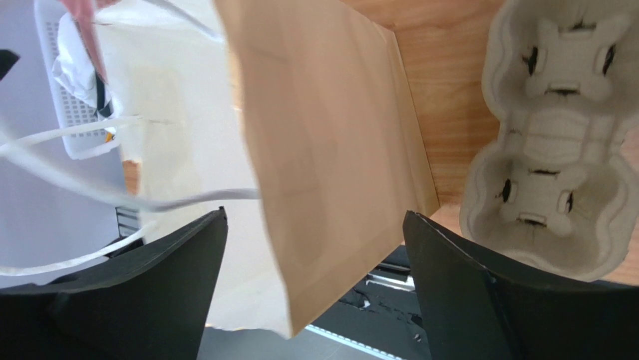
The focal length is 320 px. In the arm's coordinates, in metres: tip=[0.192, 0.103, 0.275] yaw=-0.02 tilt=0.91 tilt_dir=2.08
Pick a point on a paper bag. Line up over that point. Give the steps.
Paper bag: at (318, 141)
Where the gripper would land: (441, 168)
Error right in the image ≈ -0.022 m
Error up in the image ≈ 0.034 m
Image right, in the arm's axes = (cos(yaw), sin(yaw)) = (cos(-0.02), sin(-0.02)) = (1.000, -0.020)
Image up, in the arm's axes = (-sin(yaw), cos(yaw)) = (0.020, 1.000)
Move = error right × image right + error up × image up = -0.022 × (1.000, -0.020) + 0.034 × (0.020, 1.000) = (-0.021, 0.034) m
Goal = tip + move = (0.192, 0.103) + (-0.021, 0.034) = (0.171, 0.137) m
Length of the move = √((-0.021)² + 0.034²) = 0.040 m
Lined up before the move (within 0.02 m)? 0.040 ≥ 0.02, so no
